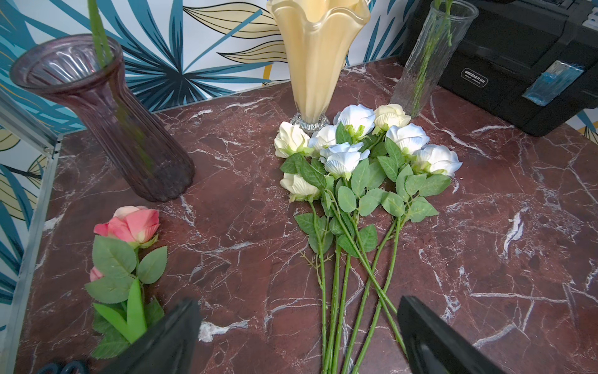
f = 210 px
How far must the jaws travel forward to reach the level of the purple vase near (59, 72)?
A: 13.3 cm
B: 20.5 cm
B
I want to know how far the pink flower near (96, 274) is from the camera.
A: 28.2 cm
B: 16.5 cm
A
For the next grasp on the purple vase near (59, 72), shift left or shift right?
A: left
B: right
A
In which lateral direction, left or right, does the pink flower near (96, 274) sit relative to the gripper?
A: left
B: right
A
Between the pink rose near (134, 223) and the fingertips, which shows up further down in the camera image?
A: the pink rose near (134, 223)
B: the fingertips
B
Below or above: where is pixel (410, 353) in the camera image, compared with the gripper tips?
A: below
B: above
A
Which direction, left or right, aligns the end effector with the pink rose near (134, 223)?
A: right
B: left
B
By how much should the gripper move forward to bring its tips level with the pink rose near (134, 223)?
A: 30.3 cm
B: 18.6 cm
B
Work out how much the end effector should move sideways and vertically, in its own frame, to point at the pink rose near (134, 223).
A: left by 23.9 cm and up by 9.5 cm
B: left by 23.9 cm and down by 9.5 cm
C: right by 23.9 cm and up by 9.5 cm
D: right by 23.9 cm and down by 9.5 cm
B
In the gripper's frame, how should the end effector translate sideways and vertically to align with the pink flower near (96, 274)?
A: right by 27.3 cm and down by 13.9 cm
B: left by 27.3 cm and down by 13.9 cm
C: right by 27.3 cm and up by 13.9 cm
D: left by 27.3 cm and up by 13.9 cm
B
